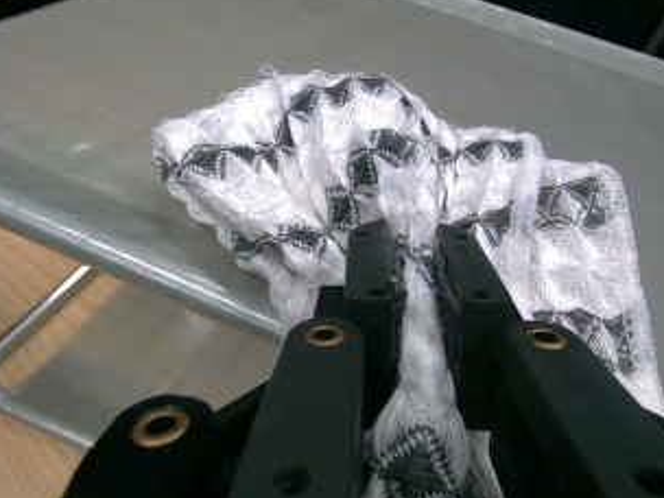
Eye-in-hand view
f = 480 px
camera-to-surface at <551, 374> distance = 6 cm
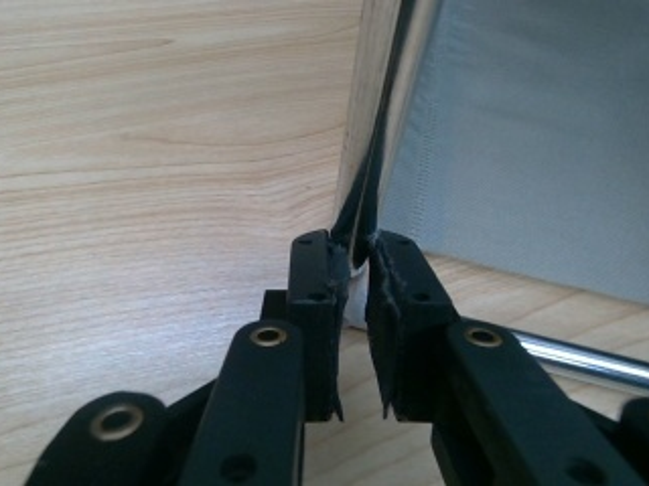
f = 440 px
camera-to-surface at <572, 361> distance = 11 cm
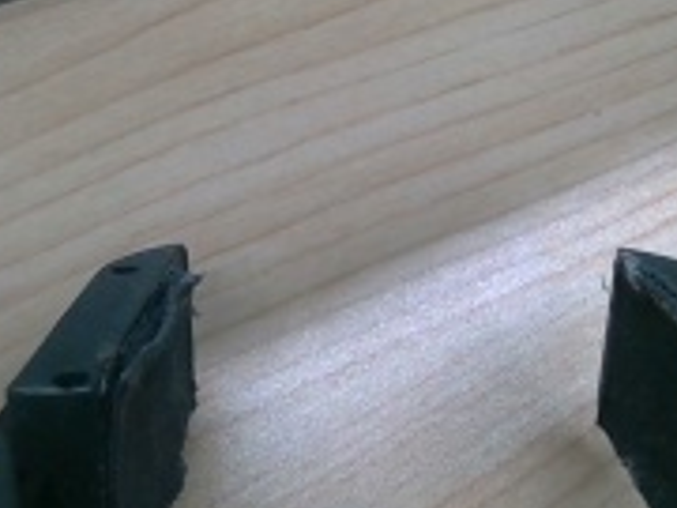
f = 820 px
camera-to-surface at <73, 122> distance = 13 cm
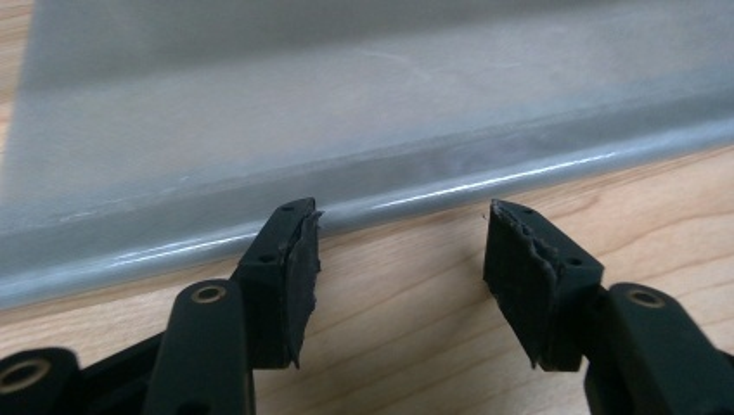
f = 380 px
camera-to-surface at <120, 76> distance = 14 cm
